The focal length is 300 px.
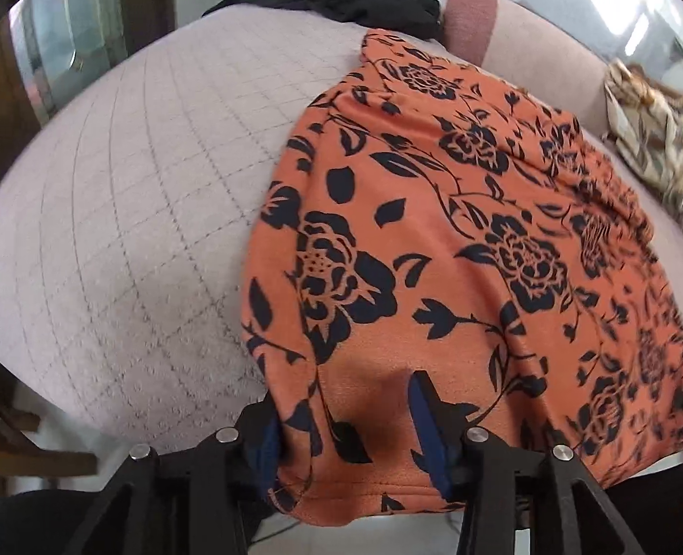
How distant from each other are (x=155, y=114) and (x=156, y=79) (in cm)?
10.0

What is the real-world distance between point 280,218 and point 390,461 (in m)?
0.117

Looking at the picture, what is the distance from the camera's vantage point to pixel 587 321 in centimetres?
15.3

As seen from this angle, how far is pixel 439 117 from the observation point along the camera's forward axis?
19.8 cm

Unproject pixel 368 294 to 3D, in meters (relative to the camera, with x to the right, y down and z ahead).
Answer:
(0.012, 0.007, 0.131)

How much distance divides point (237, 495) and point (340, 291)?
9.1cm

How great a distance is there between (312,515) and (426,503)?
0.160 ft

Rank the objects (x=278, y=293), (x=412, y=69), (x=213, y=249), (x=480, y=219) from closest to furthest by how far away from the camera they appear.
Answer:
(x=278, y=293) < (x=213, y=249) < (x=480, y=219) < (x=412, y=69)

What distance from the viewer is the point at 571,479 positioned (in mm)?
44

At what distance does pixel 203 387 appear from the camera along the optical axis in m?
0.117

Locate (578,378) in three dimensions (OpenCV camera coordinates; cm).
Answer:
(14.4, 5.8, 13.2)

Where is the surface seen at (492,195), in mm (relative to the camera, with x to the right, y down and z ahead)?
(104, -58, 185)

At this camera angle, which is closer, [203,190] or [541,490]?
[541,490]

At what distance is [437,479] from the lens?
6.4 cm

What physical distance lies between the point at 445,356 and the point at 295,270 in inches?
3.02

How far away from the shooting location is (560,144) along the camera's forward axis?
10.39 inches

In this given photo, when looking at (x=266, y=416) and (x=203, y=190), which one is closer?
(x=266, y=416)

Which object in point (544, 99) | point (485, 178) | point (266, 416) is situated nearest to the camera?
point (266, 416)

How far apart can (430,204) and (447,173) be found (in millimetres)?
56

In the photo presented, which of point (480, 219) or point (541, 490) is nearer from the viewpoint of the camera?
point (541, 490)

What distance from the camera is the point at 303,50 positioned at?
0.298 meters

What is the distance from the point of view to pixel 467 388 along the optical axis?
0.123 meters

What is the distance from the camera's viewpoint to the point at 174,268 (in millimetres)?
133
